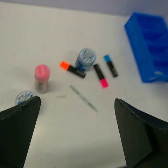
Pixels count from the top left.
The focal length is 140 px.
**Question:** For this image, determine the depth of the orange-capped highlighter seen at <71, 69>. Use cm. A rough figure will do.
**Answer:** 53 cm

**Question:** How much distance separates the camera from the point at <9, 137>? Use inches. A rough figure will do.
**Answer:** 3 in

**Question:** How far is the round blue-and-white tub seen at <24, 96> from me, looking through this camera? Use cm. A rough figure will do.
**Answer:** 38 cm

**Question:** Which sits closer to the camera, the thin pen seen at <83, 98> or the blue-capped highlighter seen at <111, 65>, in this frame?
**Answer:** the thin pen

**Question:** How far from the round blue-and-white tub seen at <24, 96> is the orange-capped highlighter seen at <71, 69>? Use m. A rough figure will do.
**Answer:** 0.21 m

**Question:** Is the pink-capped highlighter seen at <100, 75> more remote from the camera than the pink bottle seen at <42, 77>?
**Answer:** yes

